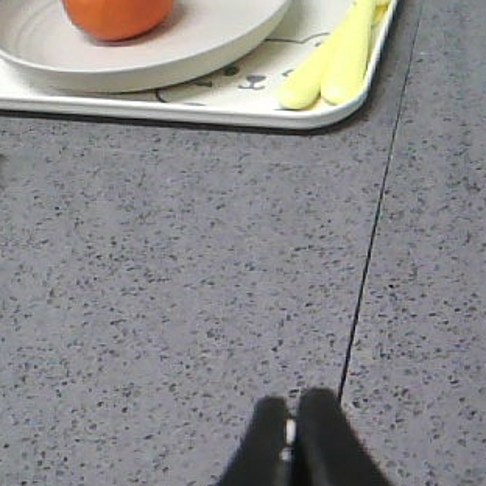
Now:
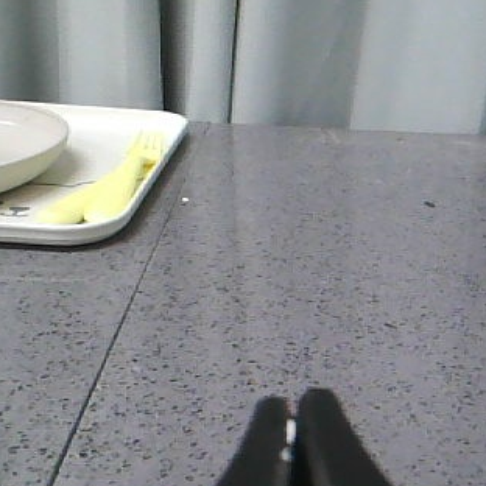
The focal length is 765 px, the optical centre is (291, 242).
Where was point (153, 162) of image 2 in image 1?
[385, 3]
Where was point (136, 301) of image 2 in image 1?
[384, 205]
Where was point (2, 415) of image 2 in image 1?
[277, 350]
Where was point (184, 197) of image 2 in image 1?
[420, 49]
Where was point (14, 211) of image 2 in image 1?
[251, 81]
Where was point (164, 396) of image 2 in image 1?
[425, 335]
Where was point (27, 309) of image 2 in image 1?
[280, 215]
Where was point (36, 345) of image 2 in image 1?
[296, 263]
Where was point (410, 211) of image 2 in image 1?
out of view
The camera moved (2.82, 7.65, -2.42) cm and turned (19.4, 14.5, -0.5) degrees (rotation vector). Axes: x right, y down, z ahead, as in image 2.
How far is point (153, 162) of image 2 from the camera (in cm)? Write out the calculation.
Same point in image 1: (385, 3)
Lens distortion: small
With the camera's turn undone = (385, 3) rotated by (-19.4, -14.5, 0.5) degrees = (190, 271)
Parallax in y = 271 - 162 = 109 px
Pixels from centre = 271 - 242 = 29 px
Depth = (focal length * move down - pixels from centre * move ahead) / parallax = (765 * 7.65 - 29 * (-2.42)) / 109 = (5852.25 - (-70.18)) / 109 = 5922.43 / 109 = 54.3 cm
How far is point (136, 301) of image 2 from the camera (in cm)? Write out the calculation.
Same point in image 1: (384, 205)
Lens distortion: small
With the camera's turn undone = (384, 205) rotated by (-19.4, -14.5, 0.5) degrees = (186, 472)
Parallax in y = 472 - 301 = 171 px
Pixels from centre = 472 - 242 = 230 px
Depth = (focal length * move down - pixels from centre * move ahead) / parallax = (765 * 7.65 - 230 * (-2.42)) / 171 = (5852.25 - (-556.6)) / 171 = 6408.85 / 171 = 37.5 cm
